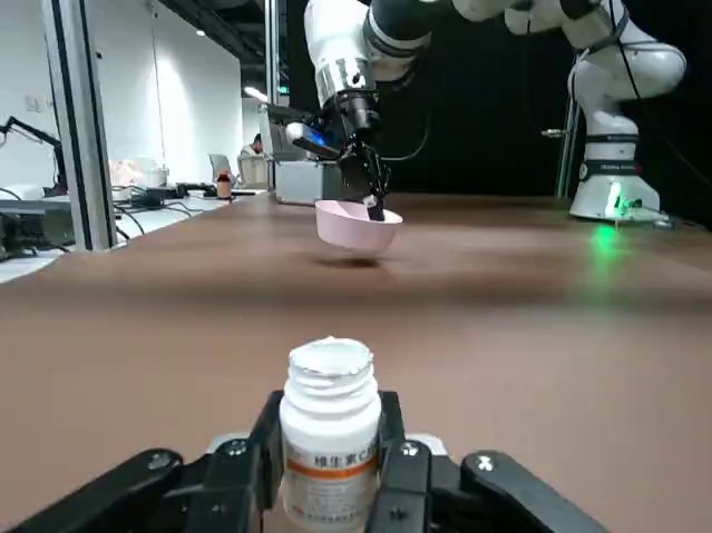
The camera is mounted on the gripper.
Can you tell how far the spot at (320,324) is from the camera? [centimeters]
38.3 cm
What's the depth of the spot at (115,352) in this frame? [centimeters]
32.2 cm
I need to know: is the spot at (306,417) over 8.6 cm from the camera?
yes
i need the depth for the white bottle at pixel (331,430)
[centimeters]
12.5 cm
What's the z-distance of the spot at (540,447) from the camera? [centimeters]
22.4 cm
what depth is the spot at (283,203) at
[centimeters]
127.3 cm
